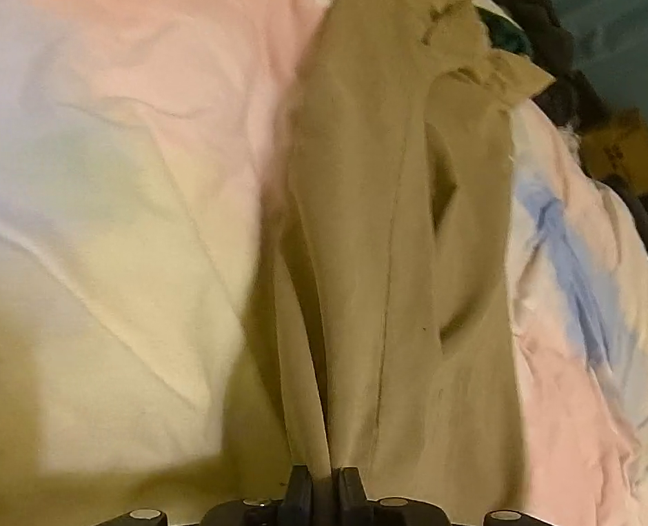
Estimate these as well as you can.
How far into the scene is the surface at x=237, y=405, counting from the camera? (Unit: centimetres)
roughly 20 centimetres
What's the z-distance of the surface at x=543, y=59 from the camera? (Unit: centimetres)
roughly 127 centimetres
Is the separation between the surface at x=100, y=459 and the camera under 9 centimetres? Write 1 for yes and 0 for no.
0
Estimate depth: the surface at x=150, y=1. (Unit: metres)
roughly 0.25 metres
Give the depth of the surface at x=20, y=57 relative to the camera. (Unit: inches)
roughly 7 inches
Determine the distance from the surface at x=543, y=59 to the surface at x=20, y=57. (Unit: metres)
roughly 1.39 metres
